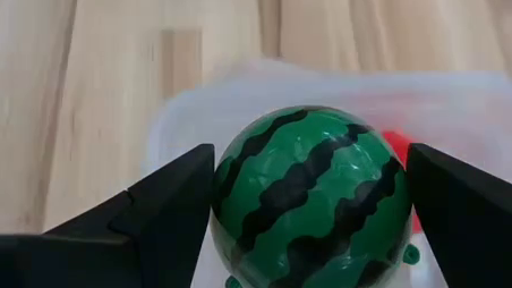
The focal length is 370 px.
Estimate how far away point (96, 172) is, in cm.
22.9
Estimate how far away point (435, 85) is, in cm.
26.2
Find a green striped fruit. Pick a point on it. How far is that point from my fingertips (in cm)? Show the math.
Where the fingertips would meet: at (318, 159), depth ≈ 10.9 cm
Green striped fruit: at (312, 202), depth ≈ 8.8 cm
Ahead = object depth − fingertip depth = 8.8 − 10.9 = -2.1 cm
Right of the fingertips ≈ -0.4 cm
Down from the fingertips ≈ 0.7 cm
Distance = √(ahead² + right² + down²) = √((-2.1)² + (-0.4)² + 0.7²) = 2.2 cm
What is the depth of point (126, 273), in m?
0.06
